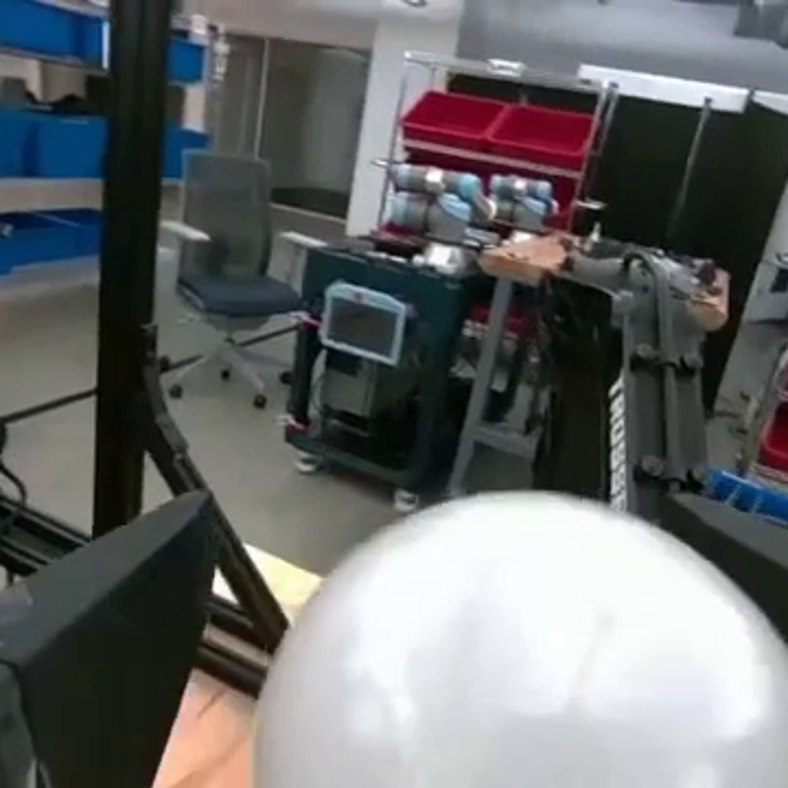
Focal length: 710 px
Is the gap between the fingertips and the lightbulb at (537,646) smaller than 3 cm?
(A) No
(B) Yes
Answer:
A
